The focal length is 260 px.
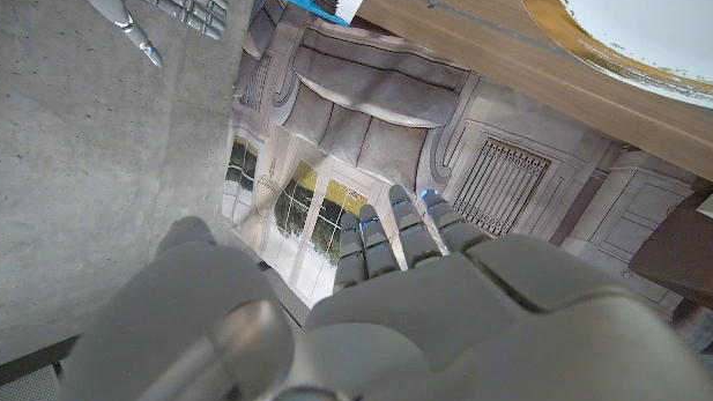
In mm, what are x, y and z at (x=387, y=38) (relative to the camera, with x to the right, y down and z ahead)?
(88, -424, 750)

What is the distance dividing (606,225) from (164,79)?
4.344 feet

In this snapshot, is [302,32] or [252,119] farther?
[252,119]

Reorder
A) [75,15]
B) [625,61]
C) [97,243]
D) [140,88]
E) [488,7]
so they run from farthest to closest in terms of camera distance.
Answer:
[97,243] > [140,88] > [75,15] > [488,7] > [625,61]

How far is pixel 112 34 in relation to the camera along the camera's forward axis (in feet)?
2.442

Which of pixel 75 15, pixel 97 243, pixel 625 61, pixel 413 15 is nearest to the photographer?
pixel 625 61

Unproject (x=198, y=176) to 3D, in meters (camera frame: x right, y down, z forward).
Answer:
(-0.758, -0.105, 1.209)

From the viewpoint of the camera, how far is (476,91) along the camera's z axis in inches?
25.10

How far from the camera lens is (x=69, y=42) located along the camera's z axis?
68.7 centimetres

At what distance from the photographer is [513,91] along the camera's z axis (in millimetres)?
610

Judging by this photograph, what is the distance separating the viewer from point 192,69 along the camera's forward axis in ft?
3.134

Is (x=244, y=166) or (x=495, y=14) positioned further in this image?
(x=244, y=166)

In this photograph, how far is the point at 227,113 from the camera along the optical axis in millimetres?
1156

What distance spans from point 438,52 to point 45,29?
100.4 centimetres

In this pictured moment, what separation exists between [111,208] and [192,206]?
0.324 metres

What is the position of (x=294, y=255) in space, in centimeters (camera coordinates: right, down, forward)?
(-23.7, 19.3, 95.7)

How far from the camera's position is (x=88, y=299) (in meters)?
1.075

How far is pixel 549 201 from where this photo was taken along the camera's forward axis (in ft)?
1.926

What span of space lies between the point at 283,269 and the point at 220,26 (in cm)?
75.1

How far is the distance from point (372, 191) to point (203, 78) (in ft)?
2.610

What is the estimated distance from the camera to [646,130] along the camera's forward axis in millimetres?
441

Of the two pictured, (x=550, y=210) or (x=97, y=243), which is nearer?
(x=550, y=210)

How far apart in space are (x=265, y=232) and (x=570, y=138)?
3.226 ft
